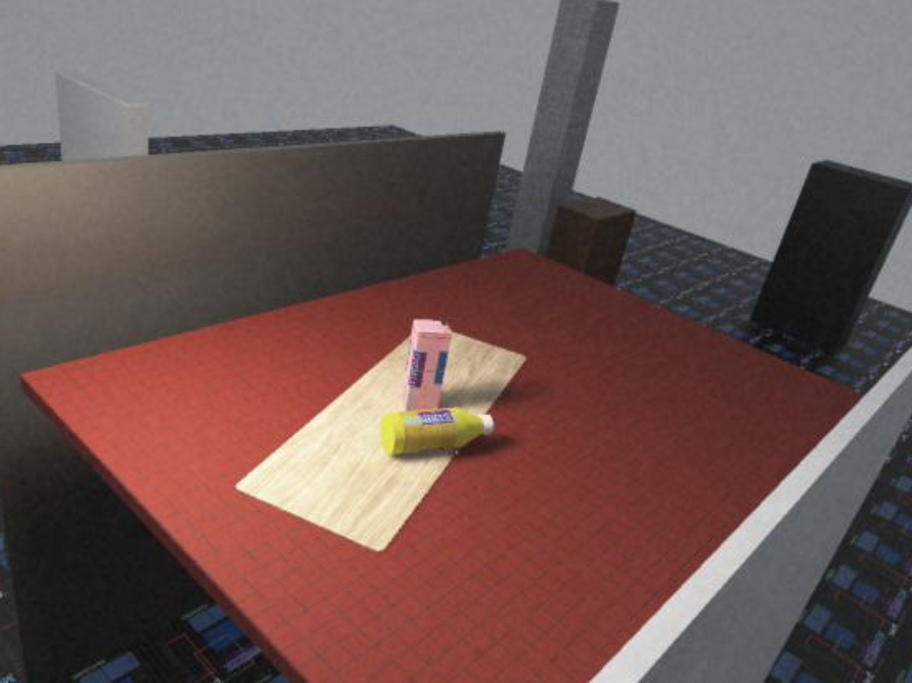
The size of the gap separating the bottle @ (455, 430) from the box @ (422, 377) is 5.5 centimetres.
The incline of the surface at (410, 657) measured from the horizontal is 0°.
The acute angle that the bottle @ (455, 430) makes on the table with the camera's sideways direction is 23°.
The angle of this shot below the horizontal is 26°.
